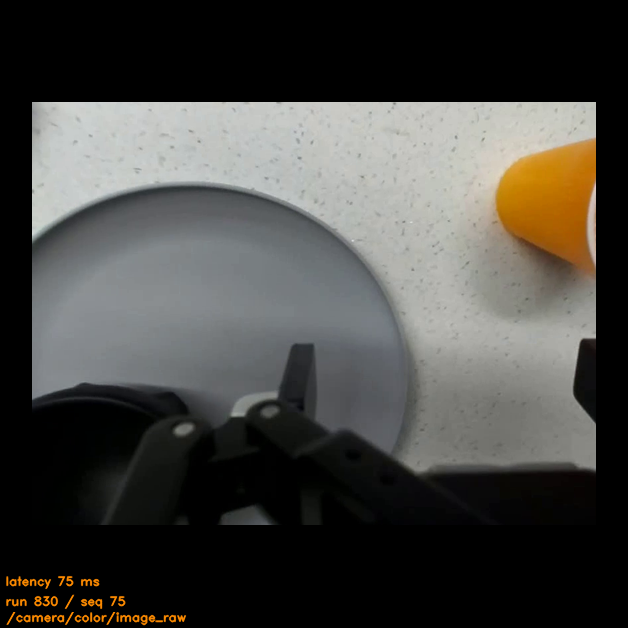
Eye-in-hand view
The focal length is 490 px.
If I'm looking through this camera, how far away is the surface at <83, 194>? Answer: 11.3 inches.
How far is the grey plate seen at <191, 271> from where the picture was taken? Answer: 12.0 inches.
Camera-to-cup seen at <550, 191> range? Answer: 9.4 inches.
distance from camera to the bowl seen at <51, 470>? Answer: 10.8 inches.
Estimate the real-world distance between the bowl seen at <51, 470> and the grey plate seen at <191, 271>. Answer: 5.2 inches.
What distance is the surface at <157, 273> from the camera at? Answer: 11.9 inches.
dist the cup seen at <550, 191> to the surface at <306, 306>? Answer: 6.3 inches.
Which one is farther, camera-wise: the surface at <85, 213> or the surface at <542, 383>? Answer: The surface at <542, 383>.
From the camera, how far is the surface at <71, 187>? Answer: 11.3 inches.
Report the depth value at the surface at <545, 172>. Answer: 9.9 inches.
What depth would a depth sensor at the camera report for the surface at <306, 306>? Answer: 12.6 inches.
